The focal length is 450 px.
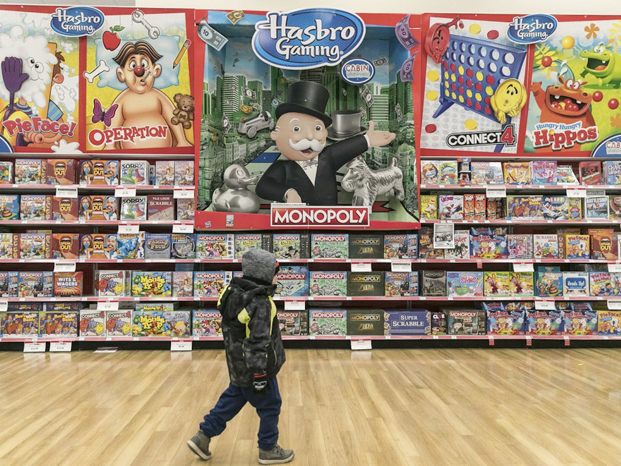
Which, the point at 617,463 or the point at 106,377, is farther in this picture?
the point at 106,377

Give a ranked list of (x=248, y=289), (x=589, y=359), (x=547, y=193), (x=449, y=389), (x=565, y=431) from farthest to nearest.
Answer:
1. (x=547, y=193)
2. (x=589, y=359)
3. (x=449, y=389)
4. (x=565, y=431)
5. (x=248, y=289)

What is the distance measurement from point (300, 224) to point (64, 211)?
2636mm

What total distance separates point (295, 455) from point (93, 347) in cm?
345

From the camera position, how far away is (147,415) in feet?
10.2

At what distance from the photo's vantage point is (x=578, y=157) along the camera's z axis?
17.7 feet

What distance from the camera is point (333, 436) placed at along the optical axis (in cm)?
278

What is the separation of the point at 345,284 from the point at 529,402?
7.22 ft

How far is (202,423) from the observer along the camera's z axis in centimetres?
245

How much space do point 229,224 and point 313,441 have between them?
9.08 feet

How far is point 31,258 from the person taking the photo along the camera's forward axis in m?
4.94

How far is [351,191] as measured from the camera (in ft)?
17.1

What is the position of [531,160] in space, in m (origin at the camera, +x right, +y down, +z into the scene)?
(2.63, -0.86, 5.47)

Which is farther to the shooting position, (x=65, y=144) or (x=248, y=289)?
(x=65, y=144)

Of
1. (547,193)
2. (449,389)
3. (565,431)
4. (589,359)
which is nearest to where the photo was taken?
(565,431)

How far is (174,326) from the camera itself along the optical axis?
196 inches

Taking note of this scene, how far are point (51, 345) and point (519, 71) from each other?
240 inches

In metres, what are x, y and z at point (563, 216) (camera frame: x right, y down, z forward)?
(2.88, -0.19, 5.24)

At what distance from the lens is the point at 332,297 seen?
506 cm

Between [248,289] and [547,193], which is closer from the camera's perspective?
[248,289]

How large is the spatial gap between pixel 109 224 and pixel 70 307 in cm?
102

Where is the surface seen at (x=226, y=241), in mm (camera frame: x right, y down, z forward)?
(-949, 90, 5084)

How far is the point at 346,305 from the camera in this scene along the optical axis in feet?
18.0
